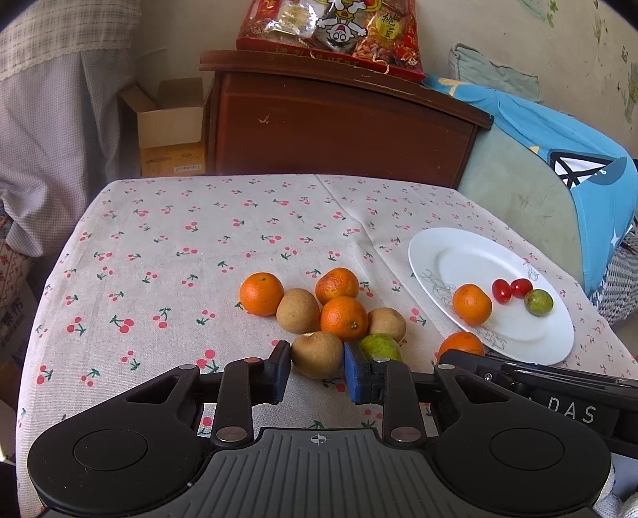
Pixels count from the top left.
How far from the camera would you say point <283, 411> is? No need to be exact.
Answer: The scene depth at point <283, 411> is 0.15 m.
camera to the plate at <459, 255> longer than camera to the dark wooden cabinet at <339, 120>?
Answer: no
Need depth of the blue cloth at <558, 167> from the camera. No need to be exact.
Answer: In this image, the depth of the blue cloth at <558, 167> is roughly 0.31 m.
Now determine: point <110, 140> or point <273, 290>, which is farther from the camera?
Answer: Of the two, point <110, 140> and point <273, 290>, the farther is point <110, 140>.
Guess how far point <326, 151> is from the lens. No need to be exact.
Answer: From where the picture was taken, point <326, 151> is about 0.41 m away.
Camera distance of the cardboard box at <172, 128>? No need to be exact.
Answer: The z-distance from the camera to the cardboard box at <172, 128> is 0.42 m.
